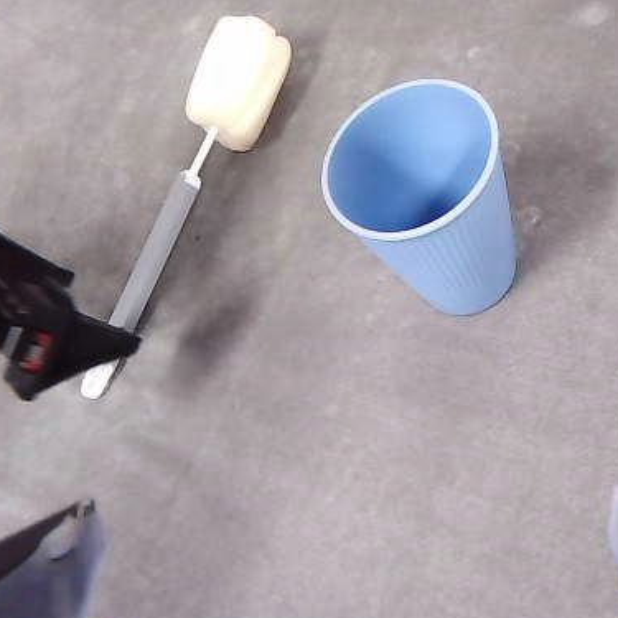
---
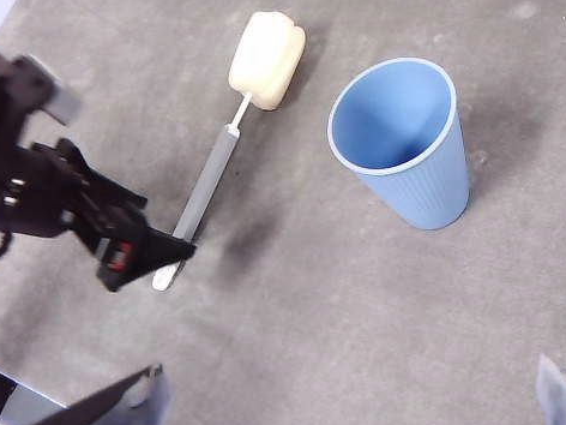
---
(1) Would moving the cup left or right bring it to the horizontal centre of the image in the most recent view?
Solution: left
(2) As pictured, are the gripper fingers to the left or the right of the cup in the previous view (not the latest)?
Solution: left
